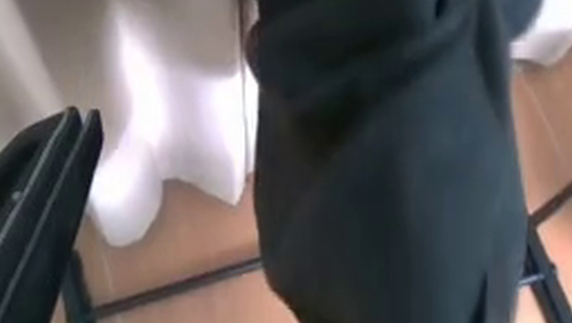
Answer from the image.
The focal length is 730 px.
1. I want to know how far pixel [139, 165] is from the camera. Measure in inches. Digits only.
41.6
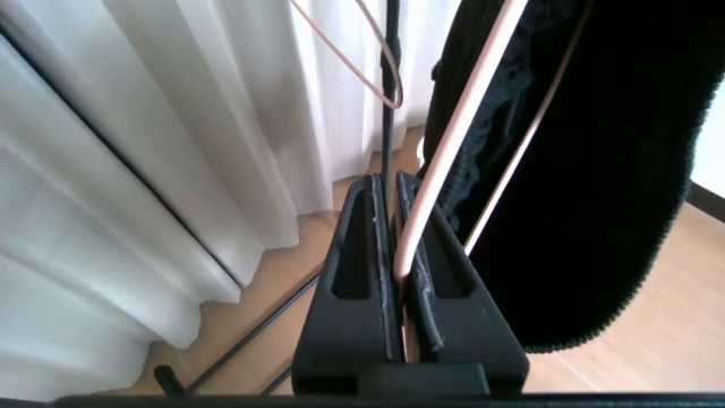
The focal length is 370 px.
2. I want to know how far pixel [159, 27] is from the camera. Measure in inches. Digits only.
23.0
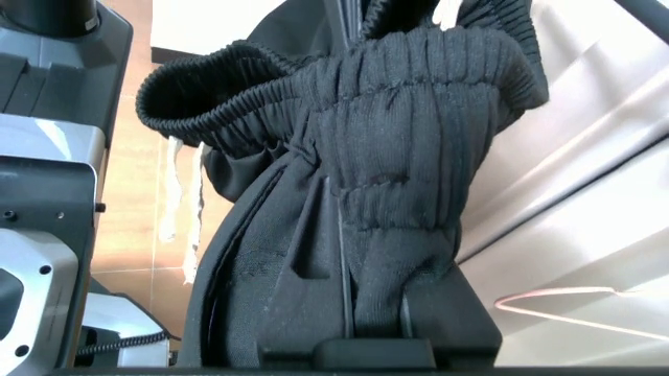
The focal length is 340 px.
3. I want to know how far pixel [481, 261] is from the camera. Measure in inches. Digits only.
35.0
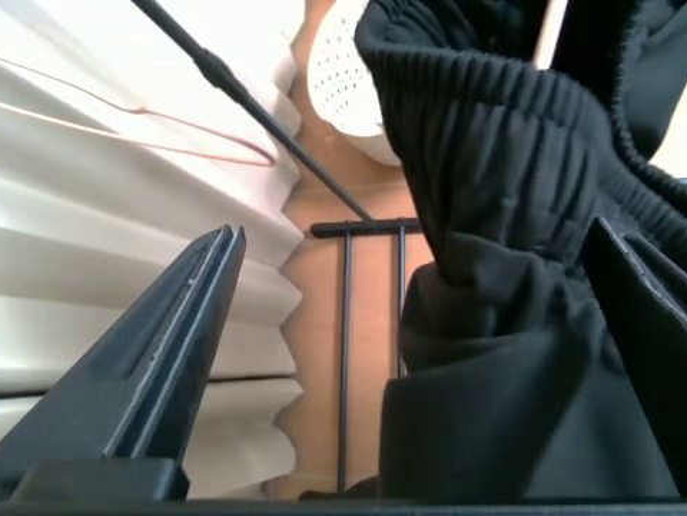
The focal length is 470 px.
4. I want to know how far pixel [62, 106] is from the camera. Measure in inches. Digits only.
28.0
